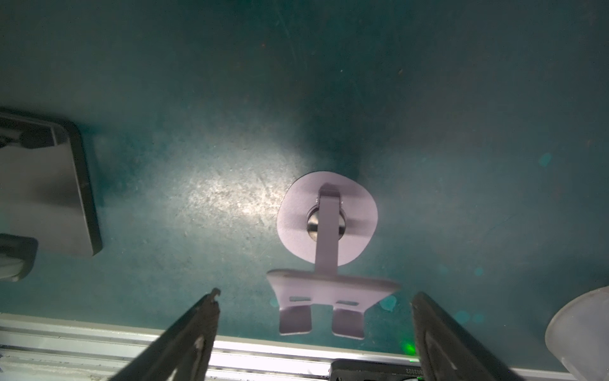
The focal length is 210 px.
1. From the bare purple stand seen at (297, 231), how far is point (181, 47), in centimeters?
The distance is about 15.2 centimeters.
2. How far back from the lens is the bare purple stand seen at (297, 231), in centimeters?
That's 18.7 centimeters.
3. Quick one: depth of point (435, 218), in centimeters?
Estimated at 18.1 centimeters.
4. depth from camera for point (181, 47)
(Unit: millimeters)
144 millimeters.
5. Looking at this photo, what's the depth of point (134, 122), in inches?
6.3 inches, roughly.
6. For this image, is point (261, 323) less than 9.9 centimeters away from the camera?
nope
